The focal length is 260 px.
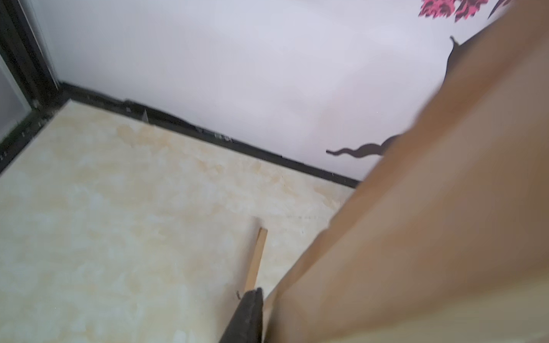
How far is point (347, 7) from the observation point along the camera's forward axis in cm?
28.4

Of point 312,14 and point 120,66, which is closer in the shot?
point 312,14

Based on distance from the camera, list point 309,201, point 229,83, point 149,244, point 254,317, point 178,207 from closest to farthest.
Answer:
point 254,317, point 149,244, point 178,207, point 229,83, point 309,201

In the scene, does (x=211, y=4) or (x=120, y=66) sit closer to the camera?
(x=211, y=4)

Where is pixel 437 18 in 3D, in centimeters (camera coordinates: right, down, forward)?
(18.8, -16.5, 28.0)

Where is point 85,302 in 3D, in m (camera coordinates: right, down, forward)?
(-0.191, 0.123, 0.274)

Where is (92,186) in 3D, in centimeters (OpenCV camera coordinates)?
(-22.5, 1.7, 33.2)

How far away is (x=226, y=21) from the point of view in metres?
0.313

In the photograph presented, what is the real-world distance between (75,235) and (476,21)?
508 mm

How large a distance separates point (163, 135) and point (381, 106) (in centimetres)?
33.3

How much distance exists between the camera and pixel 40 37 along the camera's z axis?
35.9cm

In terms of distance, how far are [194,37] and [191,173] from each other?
6.82 inches

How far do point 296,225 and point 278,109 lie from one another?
171mm

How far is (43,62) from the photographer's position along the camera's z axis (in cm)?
37.3

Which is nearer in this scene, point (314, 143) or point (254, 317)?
point (254, 317)

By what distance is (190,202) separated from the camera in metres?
0.359

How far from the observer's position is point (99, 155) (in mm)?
355

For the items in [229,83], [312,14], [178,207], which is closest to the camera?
[312,14]

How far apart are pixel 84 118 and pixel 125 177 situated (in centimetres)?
10.9

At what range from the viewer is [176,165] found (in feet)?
1.247

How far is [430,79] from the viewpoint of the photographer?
0.337m

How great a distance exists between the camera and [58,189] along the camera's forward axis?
1.047 ft

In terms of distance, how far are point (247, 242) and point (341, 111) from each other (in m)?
0.228
